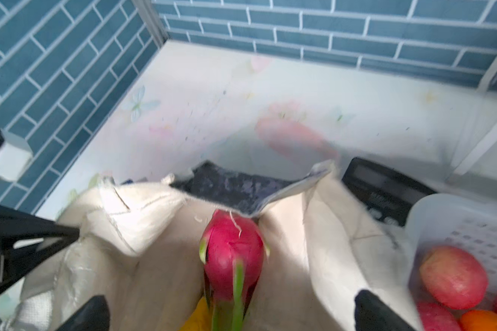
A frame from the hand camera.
Input: How far does the TCP still need to travel forward to reach the level of the pink dragon fruit near (233,256)?
1. 57.2 centimeters
2. 31.2 centimeters
3. 17.0 centimeters
Output: 3. 17.0 centimeters
Input: Check whether the pink dragon fruit near (233,256) lies right of the TCP.
1. No
2. Yes
Output: 2. Yes
Input: Would the gripper still be short of the black calculator near (384,193) after advancing 11 centimeters in the direction it points?
1. Yes
2. No
Output: 1. Yes
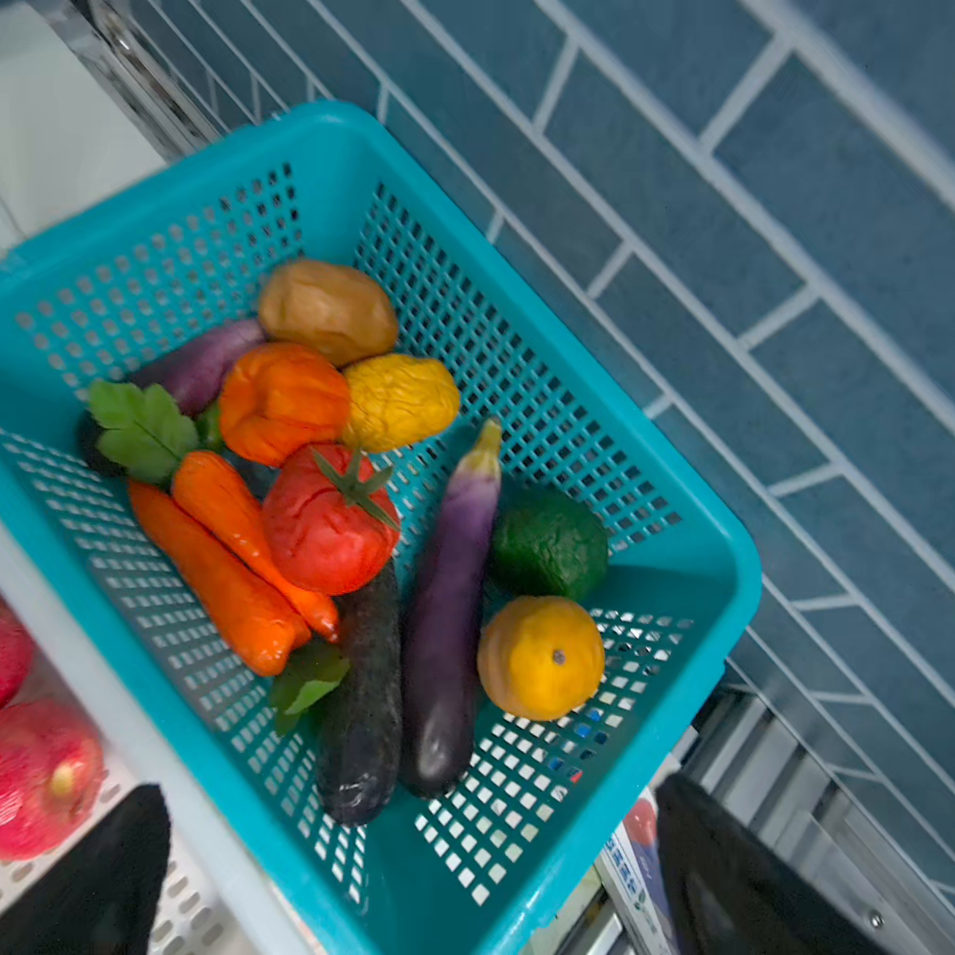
Input: How far does the TCP still need to travel forward to reach the level of the cucumber?
1. 12.7 centimeters
2. 42.2 centimeters
3. 23.1 centimeters
4. 76.8 centimeters
Output: 1. 12.7 centimeters
Input: Check whether the teal basket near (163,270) lies right of the TCP.
1. No
2. Yes
Output: 1. No
Input: Would the gripper still be short of the eggplant after advancing 10 centimeters in the direction it points?
1. Yes
2. No
Output: 1. Yes
